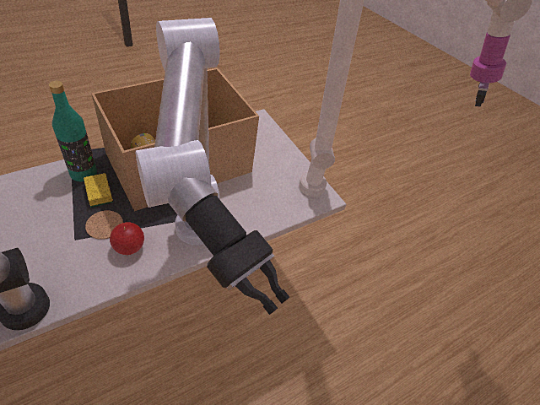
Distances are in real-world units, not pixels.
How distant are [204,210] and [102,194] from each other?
0.64 metres

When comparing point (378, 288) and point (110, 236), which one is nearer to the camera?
point (110, 236)

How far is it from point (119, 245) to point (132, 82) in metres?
1.95

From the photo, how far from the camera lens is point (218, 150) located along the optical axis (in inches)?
44.56

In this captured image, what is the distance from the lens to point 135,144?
120.8 centimetres

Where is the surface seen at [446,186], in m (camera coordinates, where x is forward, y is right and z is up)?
(2.353, 1.035, 0.096)

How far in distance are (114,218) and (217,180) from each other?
31.3 centimetres

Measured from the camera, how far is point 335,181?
225.9cm

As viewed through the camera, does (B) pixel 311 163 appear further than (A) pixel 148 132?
No

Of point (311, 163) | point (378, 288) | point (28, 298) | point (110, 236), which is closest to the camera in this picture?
point (28, 298)

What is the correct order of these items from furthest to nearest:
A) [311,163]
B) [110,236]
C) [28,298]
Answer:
1. [311,163]
2. [110,236]
3. [28,298]

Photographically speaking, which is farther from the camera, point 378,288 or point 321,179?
point 378,288

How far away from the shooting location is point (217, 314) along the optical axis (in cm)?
166.1

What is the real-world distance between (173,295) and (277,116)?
137.4 centimetres

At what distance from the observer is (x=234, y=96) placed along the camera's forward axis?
47.14 inches

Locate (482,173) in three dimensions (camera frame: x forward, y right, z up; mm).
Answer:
(2469, 1303, 179)

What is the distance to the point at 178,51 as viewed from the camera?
0.70m

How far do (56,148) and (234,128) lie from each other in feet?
4.88

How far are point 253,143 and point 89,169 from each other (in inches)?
18.79

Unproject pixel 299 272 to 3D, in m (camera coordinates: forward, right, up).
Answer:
(1.844, 0.137, -0.319)

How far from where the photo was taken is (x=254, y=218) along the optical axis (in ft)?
3.81

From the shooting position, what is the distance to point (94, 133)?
89.37 inches

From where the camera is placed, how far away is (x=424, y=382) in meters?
1.58
